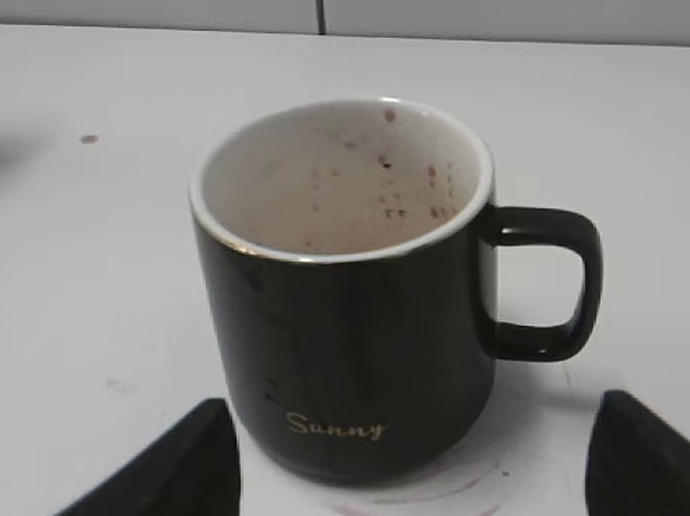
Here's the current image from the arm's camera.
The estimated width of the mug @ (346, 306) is 10 centimetres.
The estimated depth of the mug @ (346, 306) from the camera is 16 centimetres.
